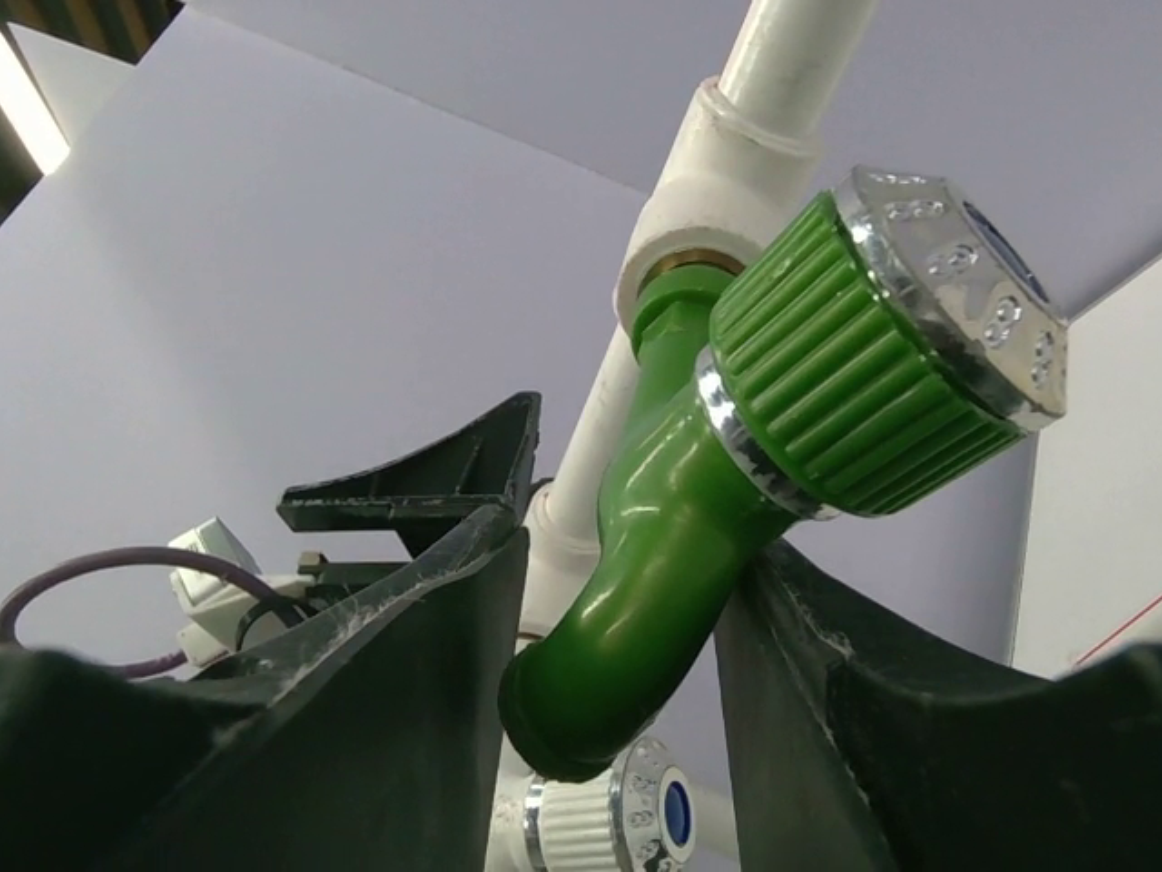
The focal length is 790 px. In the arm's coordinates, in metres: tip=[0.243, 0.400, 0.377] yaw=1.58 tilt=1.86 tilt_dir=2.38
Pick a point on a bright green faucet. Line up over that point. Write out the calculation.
Bright green faucet: pixel (852, 371)
Going straight down, the gripper lands: right of the picture
Error right in the picture: about 0.037 m, ignoring height (the point only appears left of the landing spot because of the viewpoint)
Error up in the picture: about -0.057 m
Picture right, in the arm's axes = (cos(yaw), sin(yaw)) = (cos(1.58), sin(1.58)) = (-0.009, 1.000)
Picture up, in the arm's axes = (-sin(yaw), cos(yaw)) = (-1.000, -0.009)
Move = error right * picture right + error up * picture up = 0.037 * (-0.009, 1.000) + (-0.057) * (-1.000, -0.009) = (0.057, 0.038) m
Goal = tip + move = (0.243, 0.400) + (0.057, 0.038) = (0.300, 0.438) m
Length of the move = sqrt(0.057^2 + 0.038^2) = 0.069 m
Lined up before the move (within 0.02 m)? 0.069 >= 0.02, so no
